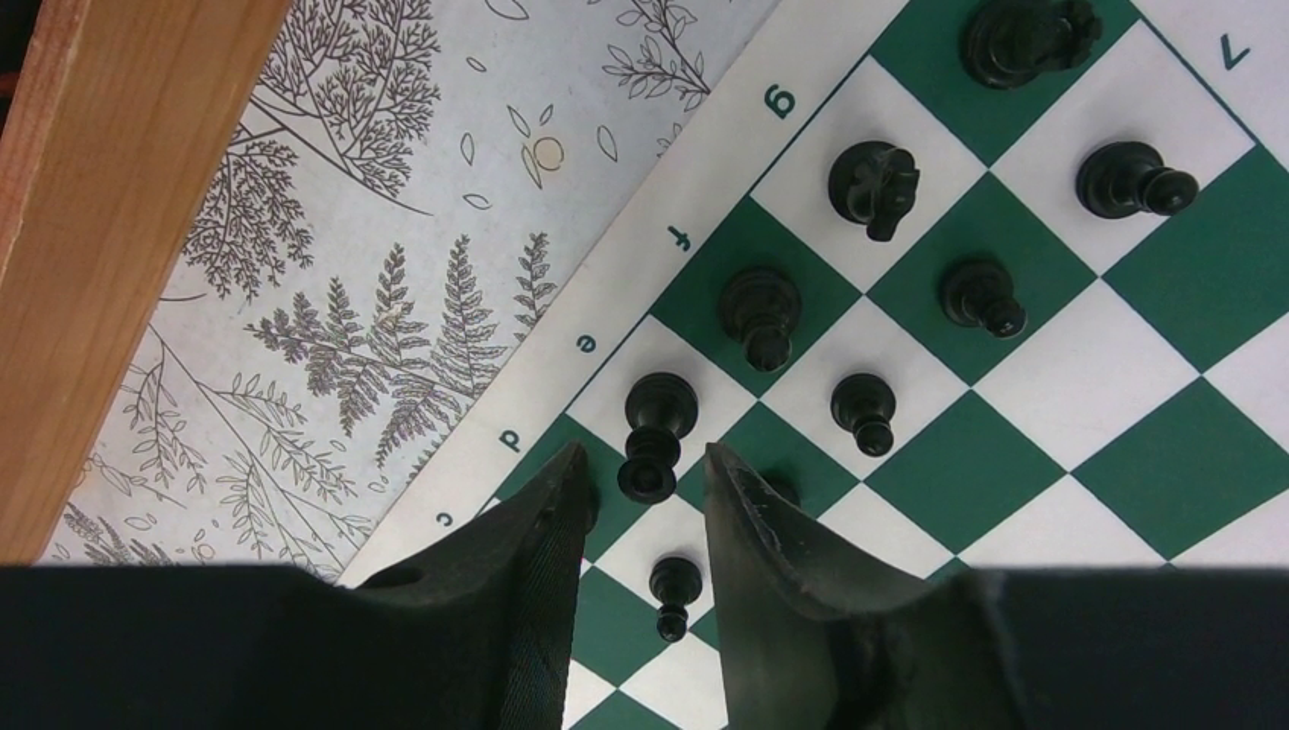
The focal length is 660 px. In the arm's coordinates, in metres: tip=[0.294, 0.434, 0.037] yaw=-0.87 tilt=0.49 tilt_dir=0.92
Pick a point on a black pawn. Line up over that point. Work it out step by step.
Black pawn: pixel (1125, 183)
Where the gripper would land: (647, 453)
Offset right in the picture ≈ 0.096 m
Offset up in the picture ≈ 0.058 m
Picture right, in the arm's axes = (cos(yaw), sin(yaw)) = (cos(-0.87), sin(-0.87)) = (0.645, -0.764)
Picture up, in the arm's axes = (-sin(yaw), cos(yaw)) = (0.764, 0.645)
Move = offset right · picture right + offset up · picture up = 0.096 · (0.645, -0.764) + 0.058 · (0.764, 0.645) = (0.106, -0.036) m
Target = tip + move = (0.294, 0.434) + (0.106, -0.036) = (0.400, 0.398) m
Length of the move = √(0.106² + (-0.036)²) = 0.112 m
Already lined up (within 0.02 m)? 0.112 ≥ 0.02, so no
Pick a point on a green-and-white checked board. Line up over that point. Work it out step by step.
Green-and-white checked board: pixel (1093, 432)
Where the gripper would land: (647, 453)
Offset right in the picture ≈ 0.110 m
Offset up in the picture ≈ -0.003 m
Picture right, in the arm's axes = (cos(yaw), sin(yaw)) = (cos(-0.87), sin(-0.87)) = (0.645, -0.764)
Picture up, in the arm's axes = (-sin(yaw), cos(yaw)) = (0.764, 0.645)
Move = offset right · picture right + offset up · picture up = 0.110 · (0.645, -0.764) + (-0.003) · (0.764, 0.645) = (0.069, -0.086) m
Target = tip + move = (0.294, 0.434) + (0.069, -0.086) = (0.363, 0.348) m
Length of the move = √(0.069² + (-0.086)²) = 0.110 m
Already lined up (within 0.02 m)? 0.110 ≥ 0.02, so no
